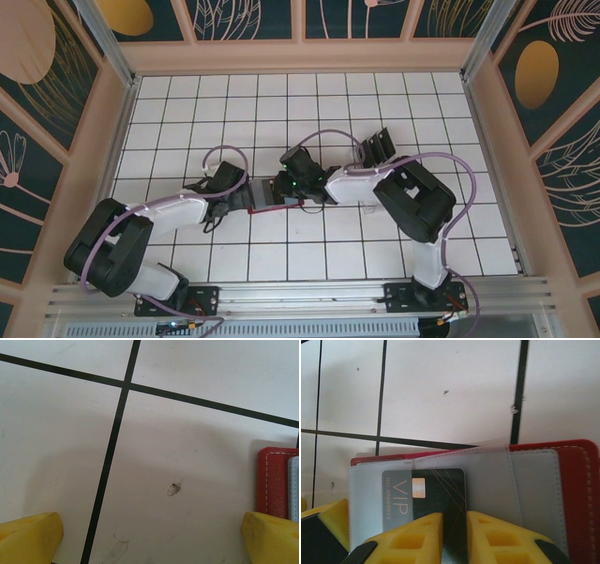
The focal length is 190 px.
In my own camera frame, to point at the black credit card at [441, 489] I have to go up.
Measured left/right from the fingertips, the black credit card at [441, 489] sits 0.7 centimeters to the left.
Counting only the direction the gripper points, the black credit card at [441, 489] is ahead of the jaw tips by 1.0 centimeters.
